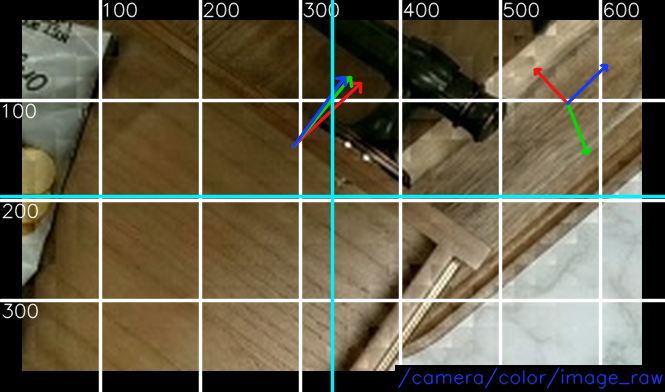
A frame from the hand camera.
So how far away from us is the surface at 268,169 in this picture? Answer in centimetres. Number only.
43
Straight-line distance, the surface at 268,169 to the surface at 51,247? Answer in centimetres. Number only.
12
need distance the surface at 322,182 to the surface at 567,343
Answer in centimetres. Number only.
16
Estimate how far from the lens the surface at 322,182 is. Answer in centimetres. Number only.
43
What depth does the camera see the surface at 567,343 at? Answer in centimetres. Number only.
44
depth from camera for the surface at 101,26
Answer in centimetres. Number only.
44
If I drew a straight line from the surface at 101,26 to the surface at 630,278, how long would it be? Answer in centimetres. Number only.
32
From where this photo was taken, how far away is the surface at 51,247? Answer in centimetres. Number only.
44
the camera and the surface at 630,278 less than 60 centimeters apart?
yep
